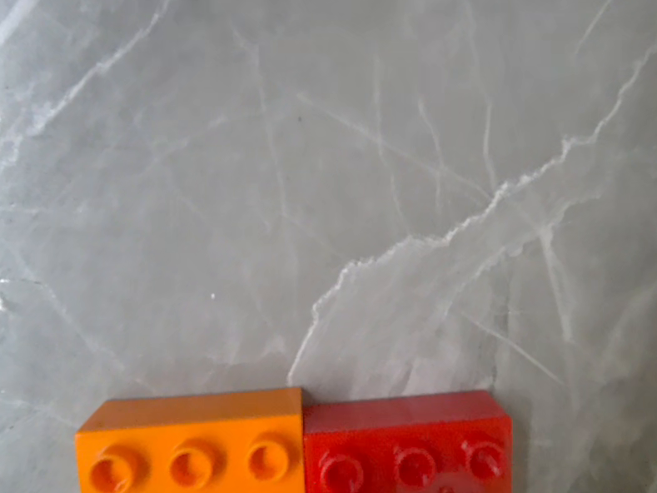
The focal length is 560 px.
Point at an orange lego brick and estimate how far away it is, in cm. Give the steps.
Pixel: (190, 468)
Endpoints: (80, 490), (303, 475)
Size in the image = sqrt((303 - 80)^2 + (490 - 475)^2) = 224 px
Real size: about 4.7 cm
Depth = focal length * real size / size in the image = 560 * 4.7 / 224 = 11.8 cm
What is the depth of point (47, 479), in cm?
13.8
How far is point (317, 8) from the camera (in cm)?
12.8
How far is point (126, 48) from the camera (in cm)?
12.5
